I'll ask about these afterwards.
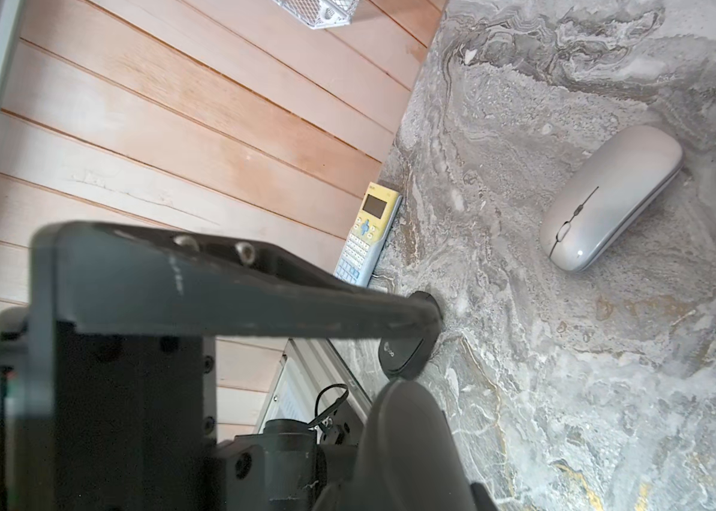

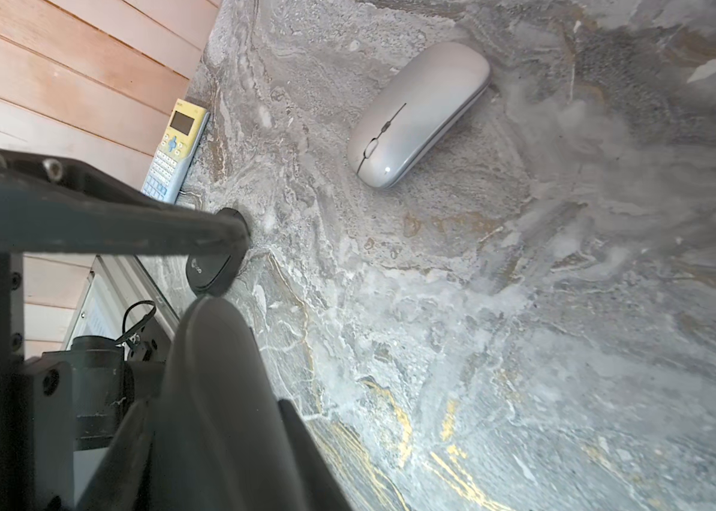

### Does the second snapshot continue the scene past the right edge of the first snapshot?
Yes.

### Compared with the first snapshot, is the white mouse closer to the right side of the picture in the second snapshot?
No.

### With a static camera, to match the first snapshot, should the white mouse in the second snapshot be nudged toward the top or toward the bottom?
Toward the bottom.

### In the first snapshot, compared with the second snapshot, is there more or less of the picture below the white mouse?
Less.

